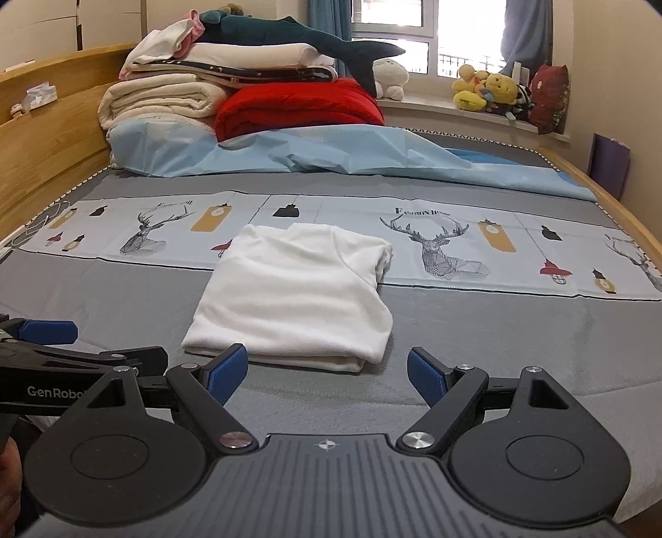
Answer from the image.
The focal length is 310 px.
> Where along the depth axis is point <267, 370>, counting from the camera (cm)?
33.9 cm
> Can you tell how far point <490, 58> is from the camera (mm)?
1570 mm
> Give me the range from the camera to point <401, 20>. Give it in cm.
159.6 cm
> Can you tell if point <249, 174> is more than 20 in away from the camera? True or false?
True
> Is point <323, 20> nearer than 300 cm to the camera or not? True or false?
True
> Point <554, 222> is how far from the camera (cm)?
63.0 cm
